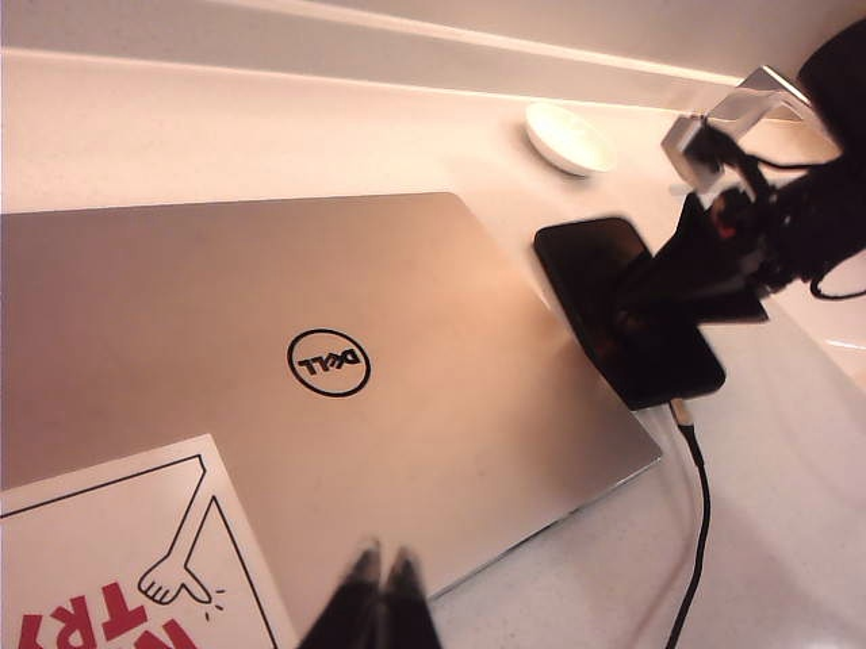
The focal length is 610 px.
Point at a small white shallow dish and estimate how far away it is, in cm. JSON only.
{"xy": [570, 142], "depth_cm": 61.7}
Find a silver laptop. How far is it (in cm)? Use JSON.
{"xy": [383, 384], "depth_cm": 29.5}
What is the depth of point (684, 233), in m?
0.386
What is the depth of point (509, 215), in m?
0.491
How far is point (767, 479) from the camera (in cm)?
40.7
